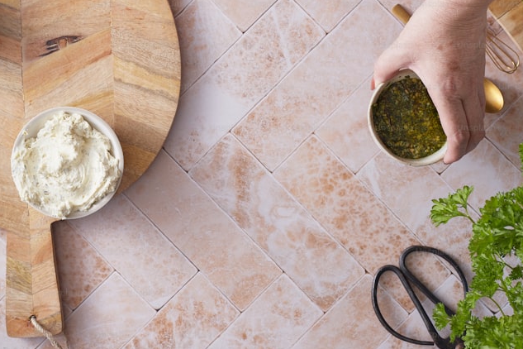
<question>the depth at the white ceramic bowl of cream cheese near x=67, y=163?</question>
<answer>31.2 in</answer>
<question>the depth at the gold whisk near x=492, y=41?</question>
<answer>33.5 in</answer>
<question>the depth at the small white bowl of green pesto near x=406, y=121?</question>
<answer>31.5 in</answer>
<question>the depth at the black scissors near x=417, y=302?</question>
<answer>33.2 in</answer>
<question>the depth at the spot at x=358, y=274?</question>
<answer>34.0 in</answer>
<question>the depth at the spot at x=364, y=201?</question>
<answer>34.1 in</answer>
